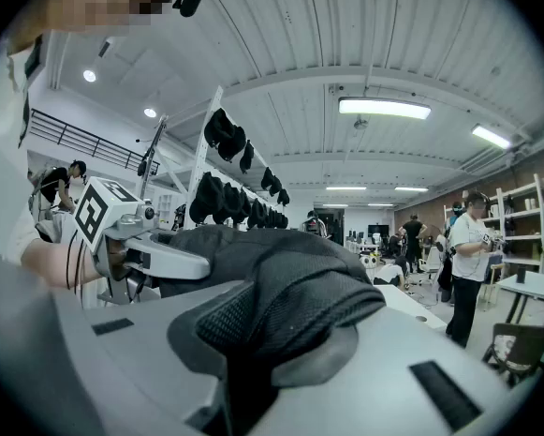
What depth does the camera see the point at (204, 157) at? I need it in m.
0.626 m
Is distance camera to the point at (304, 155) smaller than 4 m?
yes
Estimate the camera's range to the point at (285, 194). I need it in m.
2.149 m
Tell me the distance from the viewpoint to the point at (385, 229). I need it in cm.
486.7 cm
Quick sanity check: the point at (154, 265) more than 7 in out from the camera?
no
